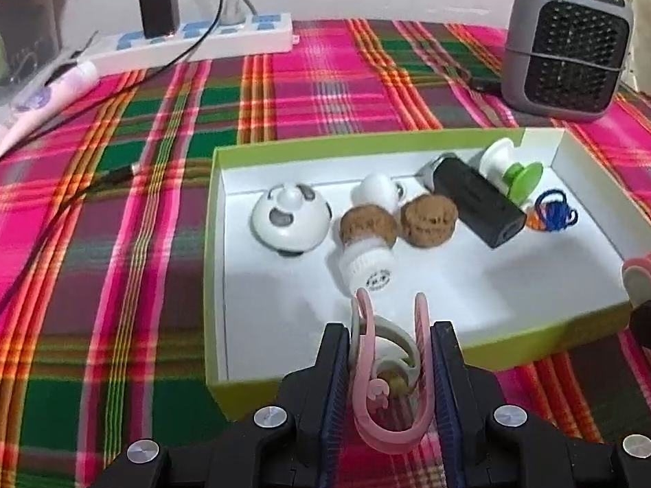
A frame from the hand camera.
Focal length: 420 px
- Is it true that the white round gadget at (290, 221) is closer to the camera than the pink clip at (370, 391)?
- No.
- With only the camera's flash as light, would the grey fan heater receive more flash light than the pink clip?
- No.
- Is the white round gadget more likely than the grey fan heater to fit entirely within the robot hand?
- Yes.
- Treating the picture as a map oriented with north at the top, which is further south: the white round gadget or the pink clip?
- The pink clip.
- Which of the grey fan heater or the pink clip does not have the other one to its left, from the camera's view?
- The pink clip.
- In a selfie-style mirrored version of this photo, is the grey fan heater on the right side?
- No.
